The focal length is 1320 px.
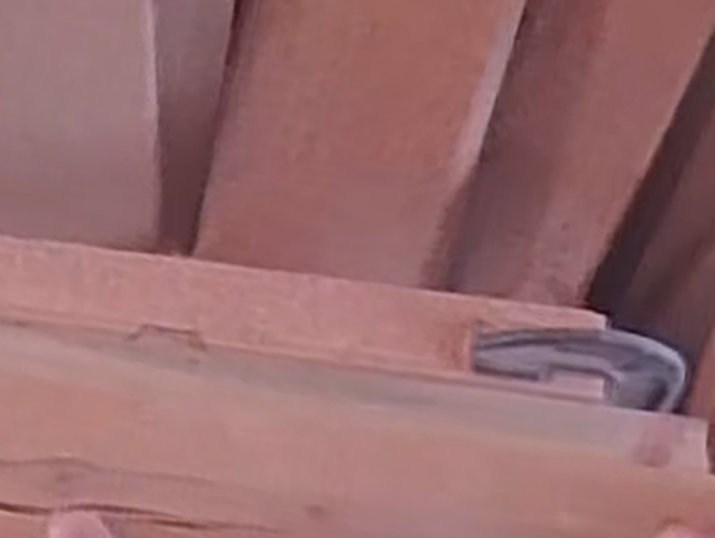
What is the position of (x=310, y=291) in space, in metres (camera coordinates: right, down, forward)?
(-0.023, 0.011, 0.632)

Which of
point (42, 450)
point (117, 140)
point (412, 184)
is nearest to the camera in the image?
point (42, 450)

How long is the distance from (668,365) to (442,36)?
0.849ft

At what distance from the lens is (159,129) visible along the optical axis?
2.913 ft

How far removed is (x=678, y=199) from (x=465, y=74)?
162 mm

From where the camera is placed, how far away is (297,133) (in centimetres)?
85.5

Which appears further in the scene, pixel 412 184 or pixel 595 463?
pixel 412 184

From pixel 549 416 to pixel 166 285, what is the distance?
0.19 m

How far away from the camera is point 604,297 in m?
0.85

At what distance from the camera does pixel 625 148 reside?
2.664 feet

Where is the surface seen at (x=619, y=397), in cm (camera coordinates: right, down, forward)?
(11.8, 5.8, 61.0)

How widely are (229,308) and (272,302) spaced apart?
2.1 cm

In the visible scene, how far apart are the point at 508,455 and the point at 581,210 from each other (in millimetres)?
282

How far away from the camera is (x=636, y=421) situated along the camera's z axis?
23.39 inches

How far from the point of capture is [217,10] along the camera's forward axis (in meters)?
0.83

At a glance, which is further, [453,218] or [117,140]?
[117,140]

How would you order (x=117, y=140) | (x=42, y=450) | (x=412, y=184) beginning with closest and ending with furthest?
(x=42, y=450) → (x=412, y=184) → (x=117, y=140)

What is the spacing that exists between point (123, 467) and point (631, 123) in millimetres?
397

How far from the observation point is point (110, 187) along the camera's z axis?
0.92 m

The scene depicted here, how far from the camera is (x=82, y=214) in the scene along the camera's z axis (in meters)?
0.93

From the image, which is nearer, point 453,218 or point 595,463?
point 595,463

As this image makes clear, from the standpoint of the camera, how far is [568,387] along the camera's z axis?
607 mm

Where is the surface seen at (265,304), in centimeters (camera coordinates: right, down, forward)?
(-4.4, 1.7, 62.5)
